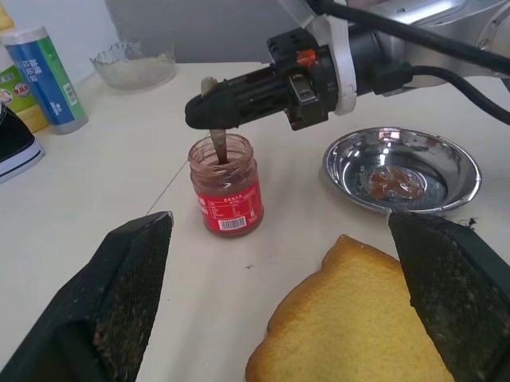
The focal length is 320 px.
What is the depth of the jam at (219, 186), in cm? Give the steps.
Actual size ≈ 5.1 cm
Opposite edges: (194, 190), (259, 180)
Size in pixels = sqrt((259 - 194)^2 + (190 - 180)^2) = 66 px
Depth = focal length * actual size / size in pixels = 320 * 5.1 / 66 = 24.7 cm
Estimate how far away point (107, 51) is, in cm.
58.9
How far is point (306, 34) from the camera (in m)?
0.20
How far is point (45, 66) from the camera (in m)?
0.41
